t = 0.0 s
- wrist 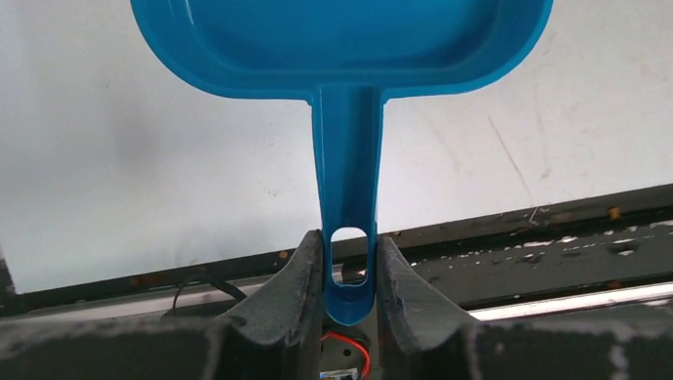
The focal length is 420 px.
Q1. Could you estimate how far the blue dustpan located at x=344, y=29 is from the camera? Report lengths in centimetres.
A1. 13.1

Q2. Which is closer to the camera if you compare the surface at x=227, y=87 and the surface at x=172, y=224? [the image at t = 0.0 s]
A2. surface at x=227, y=87

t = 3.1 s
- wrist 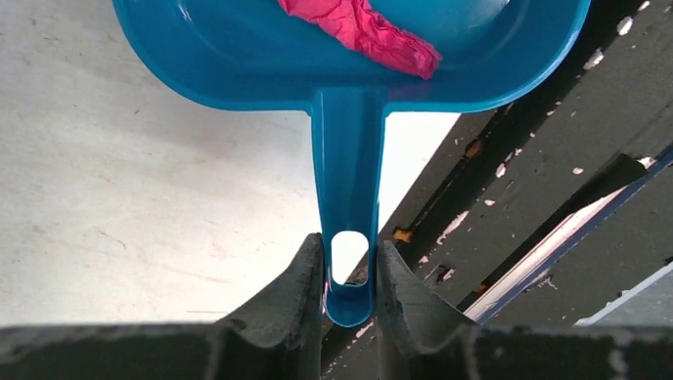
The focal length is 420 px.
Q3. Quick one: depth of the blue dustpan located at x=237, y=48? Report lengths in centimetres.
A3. 13.2

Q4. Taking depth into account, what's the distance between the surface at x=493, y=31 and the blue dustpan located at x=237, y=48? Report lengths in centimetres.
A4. 7.8

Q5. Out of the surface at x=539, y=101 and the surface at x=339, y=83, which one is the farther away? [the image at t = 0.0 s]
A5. surface at x=539, y=101

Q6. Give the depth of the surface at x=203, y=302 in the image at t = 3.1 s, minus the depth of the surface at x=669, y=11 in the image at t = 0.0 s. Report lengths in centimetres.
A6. -3.7

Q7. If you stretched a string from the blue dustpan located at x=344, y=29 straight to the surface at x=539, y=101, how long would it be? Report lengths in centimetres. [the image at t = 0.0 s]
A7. 22.1

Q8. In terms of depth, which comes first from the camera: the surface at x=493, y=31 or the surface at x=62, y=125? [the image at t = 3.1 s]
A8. surface at x=493, y=31

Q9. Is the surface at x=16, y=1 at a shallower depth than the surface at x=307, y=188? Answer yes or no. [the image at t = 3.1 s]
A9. yes

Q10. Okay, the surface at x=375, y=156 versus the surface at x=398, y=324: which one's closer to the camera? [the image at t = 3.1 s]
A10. surface at x=398, y=324

